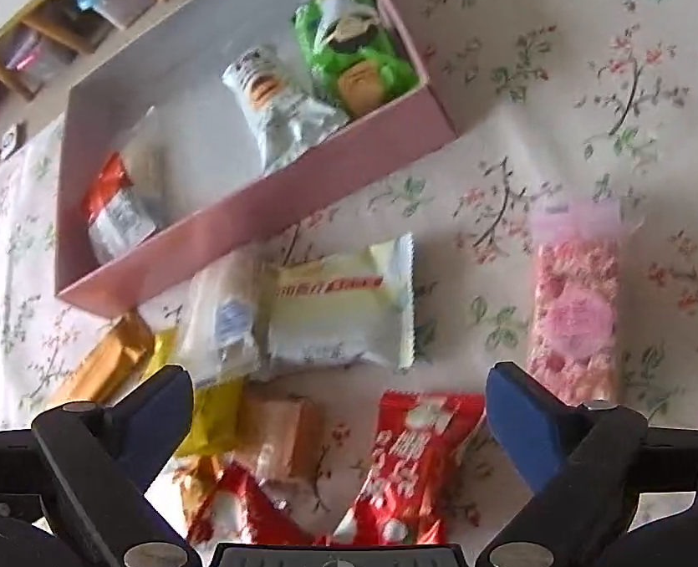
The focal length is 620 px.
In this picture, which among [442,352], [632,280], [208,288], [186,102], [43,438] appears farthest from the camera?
[186,102]

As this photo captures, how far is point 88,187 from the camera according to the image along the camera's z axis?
38.9 cm

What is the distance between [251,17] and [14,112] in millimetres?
1133

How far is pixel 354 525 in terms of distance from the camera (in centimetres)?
22.8

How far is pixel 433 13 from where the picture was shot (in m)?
0.33

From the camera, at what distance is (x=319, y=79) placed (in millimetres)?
299

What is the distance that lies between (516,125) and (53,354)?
315 millimetres

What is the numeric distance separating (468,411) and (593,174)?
0.375 ft

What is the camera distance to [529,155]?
0.27m

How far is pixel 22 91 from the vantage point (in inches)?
48.05

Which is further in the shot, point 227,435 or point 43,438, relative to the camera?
point 227,435

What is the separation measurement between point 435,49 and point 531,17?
2.20 inches

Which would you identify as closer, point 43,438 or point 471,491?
point 43,438

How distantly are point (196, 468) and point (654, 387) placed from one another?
7.69 inches

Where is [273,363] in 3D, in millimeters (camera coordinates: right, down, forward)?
(-34, 37, 283)

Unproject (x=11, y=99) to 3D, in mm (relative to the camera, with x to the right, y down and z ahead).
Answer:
(-814, -428, 1297)

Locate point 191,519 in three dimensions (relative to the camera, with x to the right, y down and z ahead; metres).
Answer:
(-0.069, 0.107, 0.260)

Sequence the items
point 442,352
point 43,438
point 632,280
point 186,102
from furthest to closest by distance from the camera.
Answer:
point 186,102 > point 442,352 > point 632,280 > point 43,438

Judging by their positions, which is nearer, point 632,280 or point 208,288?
point 632,280

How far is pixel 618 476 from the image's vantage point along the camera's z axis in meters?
0.07

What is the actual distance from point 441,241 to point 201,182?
0.535 feet

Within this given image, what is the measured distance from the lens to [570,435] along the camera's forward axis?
0.10 metres

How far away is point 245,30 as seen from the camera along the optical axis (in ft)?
1.33
